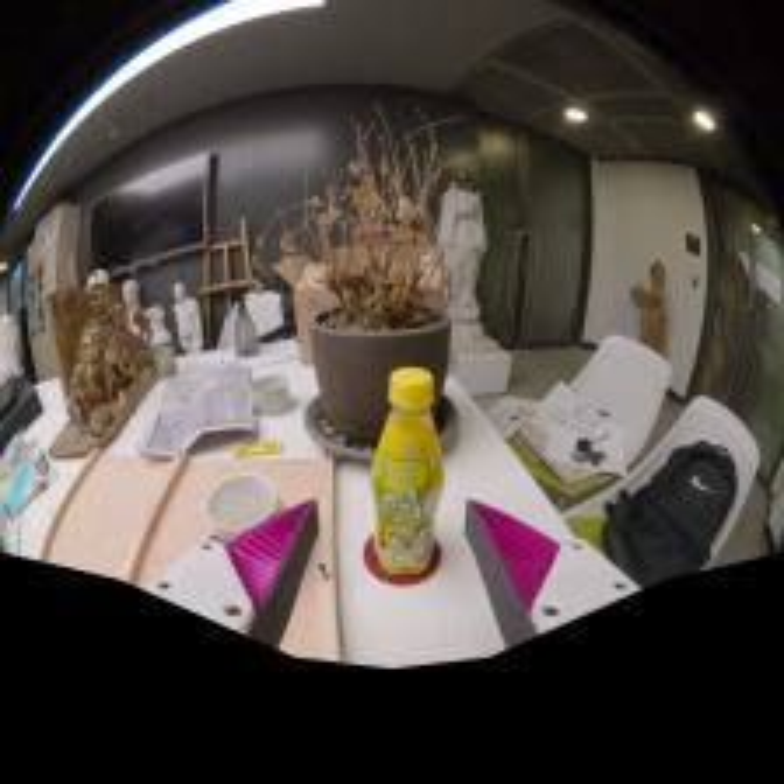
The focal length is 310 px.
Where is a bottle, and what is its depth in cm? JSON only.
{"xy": [407, 474], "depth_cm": 22.5}
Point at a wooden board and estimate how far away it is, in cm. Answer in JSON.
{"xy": [152, 516], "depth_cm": 30.3}
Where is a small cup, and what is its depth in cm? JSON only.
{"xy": [239, 505], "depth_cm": 30.4}
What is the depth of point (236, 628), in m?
0.05
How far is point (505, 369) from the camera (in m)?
2.19
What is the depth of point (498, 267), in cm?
277.9
